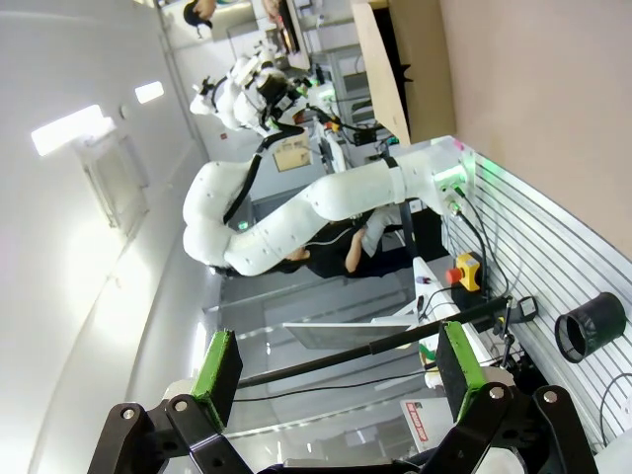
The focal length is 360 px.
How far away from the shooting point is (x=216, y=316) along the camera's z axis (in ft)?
13.211

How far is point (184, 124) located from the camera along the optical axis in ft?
16.698

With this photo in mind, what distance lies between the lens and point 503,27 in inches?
12.87

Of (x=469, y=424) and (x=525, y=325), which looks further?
(x=525, y=325)

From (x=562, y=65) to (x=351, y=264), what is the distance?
2.534 m

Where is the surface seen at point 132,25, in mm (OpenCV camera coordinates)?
(-2392, -2865, 3640)

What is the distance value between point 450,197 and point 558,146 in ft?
1.761

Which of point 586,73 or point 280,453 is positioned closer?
point 586,73

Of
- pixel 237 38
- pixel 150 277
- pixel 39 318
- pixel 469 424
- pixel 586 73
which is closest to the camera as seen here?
pixel 469 424

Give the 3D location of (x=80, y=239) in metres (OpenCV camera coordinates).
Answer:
(-1.587, -0.034, 2.065)

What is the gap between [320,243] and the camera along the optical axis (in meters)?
2.755

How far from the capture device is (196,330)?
351.8cm

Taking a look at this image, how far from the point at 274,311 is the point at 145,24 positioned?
4.432m

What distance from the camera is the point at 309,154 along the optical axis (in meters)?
3.516

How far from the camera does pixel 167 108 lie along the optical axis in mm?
4489

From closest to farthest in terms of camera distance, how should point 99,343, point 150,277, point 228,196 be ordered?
point 228,196 < point 99,343 < point 150,277

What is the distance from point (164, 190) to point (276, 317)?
1911 millimetres

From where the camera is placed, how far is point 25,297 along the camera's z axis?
1431mm

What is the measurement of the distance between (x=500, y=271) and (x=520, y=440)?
2.669ft

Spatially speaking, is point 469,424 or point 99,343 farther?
point 99,343

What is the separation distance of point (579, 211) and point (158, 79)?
523.0 centimetres

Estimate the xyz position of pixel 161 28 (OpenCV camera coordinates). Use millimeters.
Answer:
(-2546, -3566, 4787)

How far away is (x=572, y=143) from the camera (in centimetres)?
29.5
